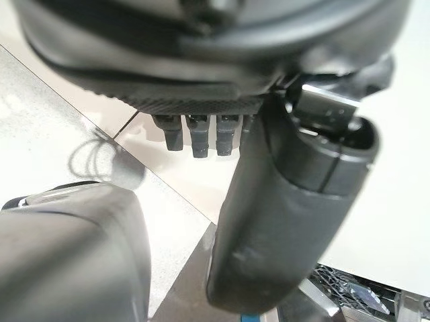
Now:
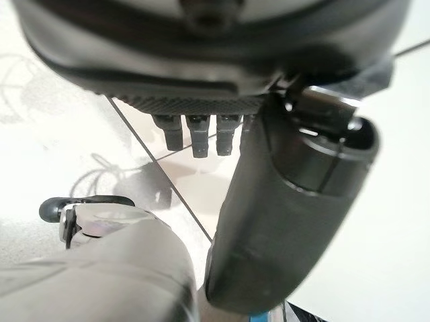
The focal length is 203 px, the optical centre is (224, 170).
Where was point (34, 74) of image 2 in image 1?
out of view
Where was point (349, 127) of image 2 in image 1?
on the gripper
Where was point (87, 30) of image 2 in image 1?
on the gripper
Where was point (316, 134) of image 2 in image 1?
on the gripper
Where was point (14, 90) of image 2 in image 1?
out of view
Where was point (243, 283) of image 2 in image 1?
on the gripper
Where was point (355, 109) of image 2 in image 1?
on the gripper
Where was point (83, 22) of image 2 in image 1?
on the gripper
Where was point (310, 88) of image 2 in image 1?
on the gripper
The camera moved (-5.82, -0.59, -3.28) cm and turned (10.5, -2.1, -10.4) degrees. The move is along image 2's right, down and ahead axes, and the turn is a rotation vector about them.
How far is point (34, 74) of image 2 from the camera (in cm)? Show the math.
In image 1: out of view, so can't triangulate
Depth by eye ≈ 48.7 cm
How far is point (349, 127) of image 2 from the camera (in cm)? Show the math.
In image 1: it moves with the camera, so can't triangulate
Depth by eye ≈ 4.8 cm
